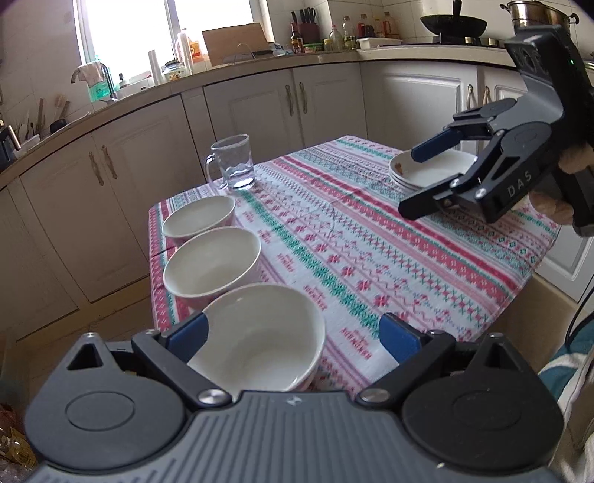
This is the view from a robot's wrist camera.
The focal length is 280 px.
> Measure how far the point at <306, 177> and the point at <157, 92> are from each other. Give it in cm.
70.2 cm
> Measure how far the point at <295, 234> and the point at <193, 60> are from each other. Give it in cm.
136.6 cm
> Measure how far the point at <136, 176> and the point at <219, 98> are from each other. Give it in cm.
44.2 cm
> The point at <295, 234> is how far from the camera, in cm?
38.7 cm
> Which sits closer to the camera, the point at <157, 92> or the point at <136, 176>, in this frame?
The point at <157, 92>
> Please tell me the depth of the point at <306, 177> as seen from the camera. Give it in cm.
54.1 cm
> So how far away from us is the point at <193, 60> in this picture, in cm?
115.3 cm
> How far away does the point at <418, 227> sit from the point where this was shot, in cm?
34.5 cm
